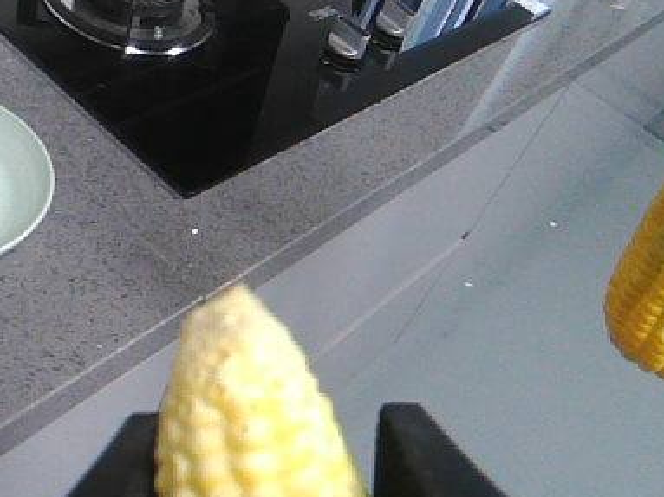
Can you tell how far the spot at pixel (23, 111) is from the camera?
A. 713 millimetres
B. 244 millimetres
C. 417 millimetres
A
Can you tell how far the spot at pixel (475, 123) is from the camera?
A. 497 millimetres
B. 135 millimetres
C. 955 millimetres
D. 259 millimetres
C
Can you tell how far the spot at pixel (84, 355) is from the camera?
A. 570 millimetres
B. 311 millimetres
A
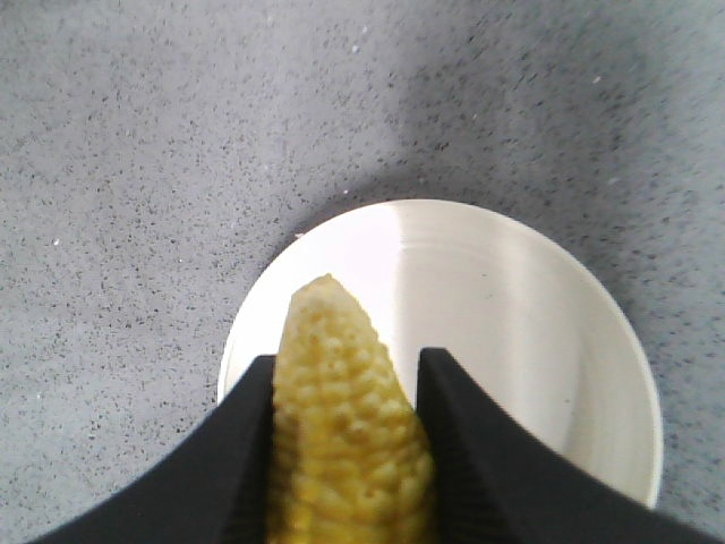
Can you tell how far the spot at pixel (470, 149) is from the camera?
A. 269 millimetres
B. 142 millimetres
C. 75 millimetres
A
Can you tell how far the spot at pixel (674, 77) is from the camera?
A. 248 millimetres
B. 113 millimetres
A
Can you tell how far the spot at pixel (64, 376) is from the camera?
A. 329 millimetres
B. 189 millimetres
A
